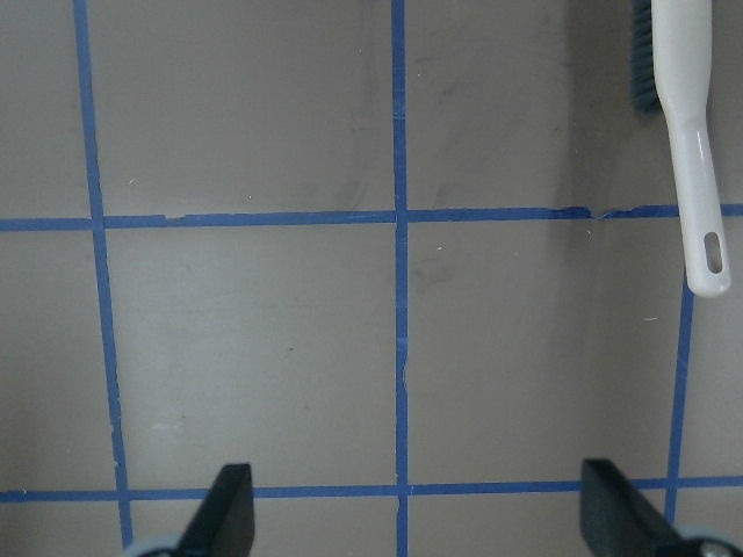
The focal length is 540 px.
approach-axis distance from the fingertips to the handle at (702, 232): 21 cm
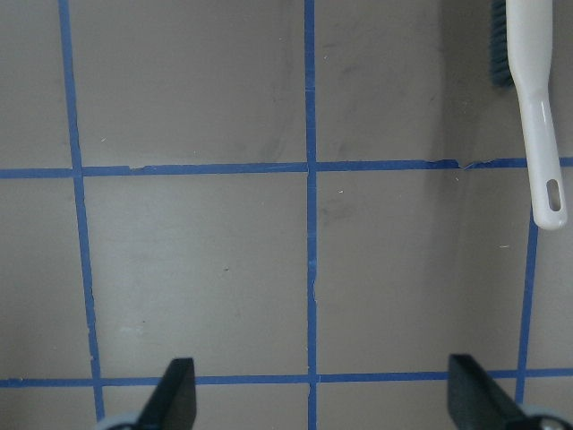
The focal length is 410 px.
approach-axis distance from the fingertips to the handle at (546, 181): 20 cm
